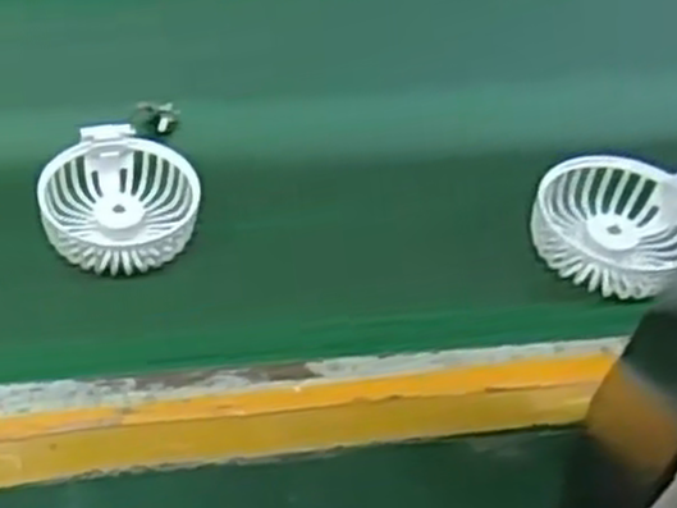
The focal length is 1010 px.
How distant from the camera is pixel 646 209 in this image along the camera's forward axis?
612mm

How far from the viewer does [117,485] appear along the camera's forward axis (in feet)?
1.469

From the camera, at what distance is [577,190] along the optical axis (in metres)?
0.617

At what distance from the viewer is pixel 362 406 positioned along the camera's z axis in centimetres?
50.3

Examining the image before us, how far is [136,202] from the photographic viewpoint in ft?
1.858

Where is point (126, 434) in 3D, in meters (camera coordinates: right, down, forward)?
(-0.102, 0.086, 0.473)

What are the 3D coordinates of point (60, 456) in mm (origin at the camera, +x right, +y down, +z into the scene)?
(-130, 95, 458)

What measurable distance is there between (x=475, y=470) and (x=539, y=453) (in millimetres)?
32

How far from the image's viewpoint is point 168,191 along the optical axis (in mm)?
568

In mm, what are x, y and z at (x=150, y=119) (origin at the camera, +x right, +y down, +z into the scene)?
(-119, -84, 627)

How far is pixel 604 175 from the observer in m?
0.624

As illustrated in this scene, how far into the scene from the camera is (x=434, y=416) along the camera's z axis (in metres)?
0.511

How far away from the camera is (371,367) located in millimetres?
523
